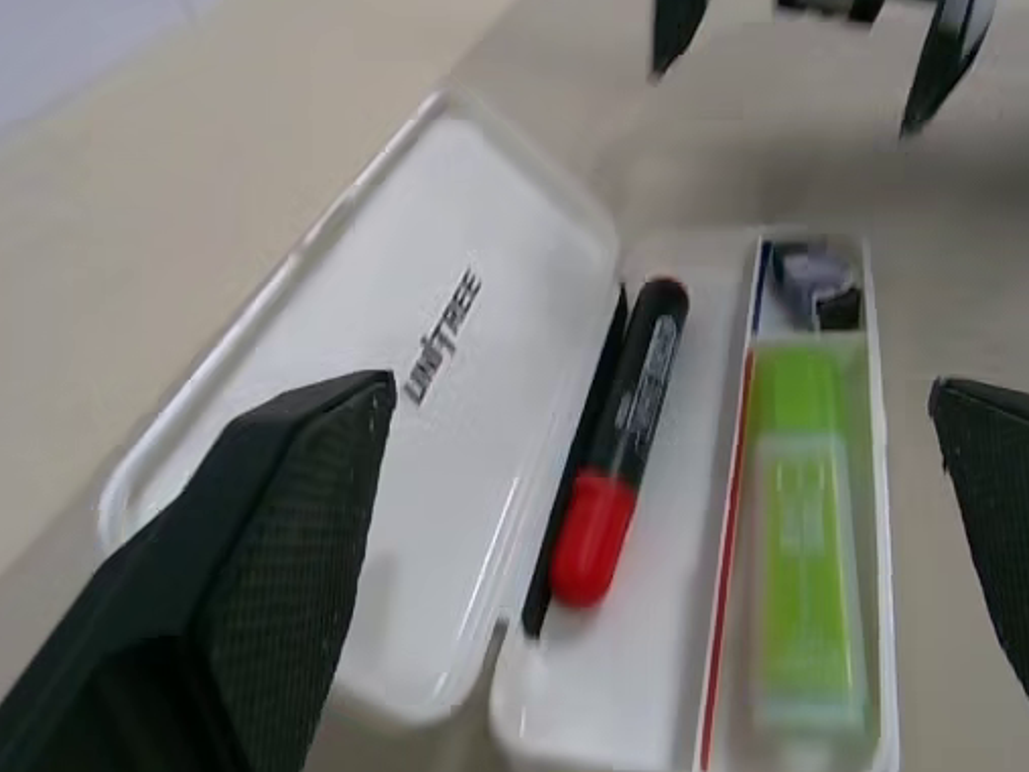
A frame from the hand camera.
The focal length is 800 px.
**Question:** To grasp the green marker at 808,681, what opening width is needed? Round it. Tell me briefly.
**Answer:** In reality, the green marker at 808,681 is 2 cm wide.

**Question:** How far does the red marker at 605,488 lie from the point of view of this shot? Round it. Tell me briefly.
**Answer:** Looking through the camera, the red marker at 605,488 is about 21 cm away.

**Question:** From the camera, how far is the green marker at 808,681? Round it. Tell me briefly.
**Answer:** Looking through the camera, the green marker at 808,681 is about 17 cm away.

